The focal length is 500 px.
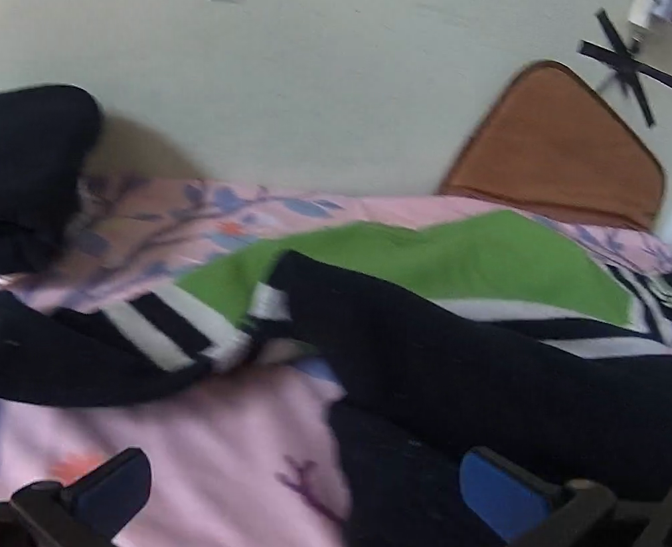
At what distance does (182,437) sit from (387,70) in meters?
0.404

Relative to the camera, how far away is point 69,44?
37.7 cm

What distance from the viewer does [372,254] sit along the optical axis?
15.69 inches

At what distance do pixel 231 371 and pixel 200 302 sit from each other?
0.061 metres

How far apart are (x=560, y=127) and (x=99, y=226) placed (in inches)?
20.26

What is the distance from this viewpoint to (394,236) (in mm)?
432

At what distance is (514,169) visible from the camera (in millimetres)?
559

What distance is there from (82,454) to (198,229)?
9.64 inches

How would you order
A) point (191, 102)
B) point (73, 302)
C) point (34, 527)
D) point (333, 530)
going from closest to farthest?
point (34, 527) < point (333, 530) < point (73, 302) < point (191, 102)

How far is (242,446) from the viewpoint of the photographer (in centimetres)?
23.1

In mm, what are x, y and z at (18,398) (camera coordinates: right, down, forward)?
(-148, 54, 190)

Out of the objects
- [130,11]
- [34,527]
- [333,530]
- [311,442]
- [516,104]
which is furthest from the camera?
[516,104]

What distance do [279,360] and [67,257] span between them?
0.636 feet

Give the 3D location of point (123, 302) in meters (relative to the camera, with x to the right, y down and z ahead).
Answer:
(-0.138, 0.017, 0.301)

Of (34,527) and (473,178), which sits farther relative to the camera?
(473,178)

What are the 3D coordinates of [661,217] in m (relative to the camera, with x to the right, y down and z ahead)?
(0.538, -0.109, 0.689)

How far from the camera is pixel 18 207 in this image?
262 millimetres

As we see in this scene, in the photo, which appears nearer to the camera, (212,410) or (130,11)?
(212,410)

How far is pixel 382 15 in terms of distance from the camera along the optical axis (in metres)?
0.441

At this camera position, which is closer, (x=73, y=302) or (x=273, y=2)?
(x=73, y=302)

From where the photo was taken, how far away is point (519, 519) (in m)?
0.100

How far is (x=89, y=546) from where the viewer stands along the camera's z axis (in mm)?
64

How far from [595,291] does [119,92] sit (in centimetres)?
47.7
